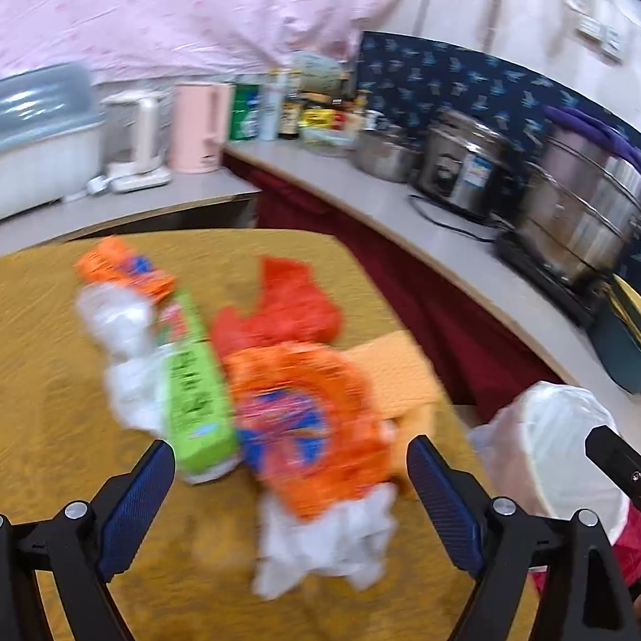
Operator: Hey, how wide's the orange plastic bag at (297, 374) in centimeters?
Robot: 8.3 cm
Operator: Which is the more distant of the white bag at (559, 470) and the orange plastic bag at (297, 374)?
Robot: The white bag
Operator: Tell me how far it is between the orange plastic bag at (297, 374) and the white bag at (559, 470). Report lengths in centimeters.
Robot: 50.9 cm
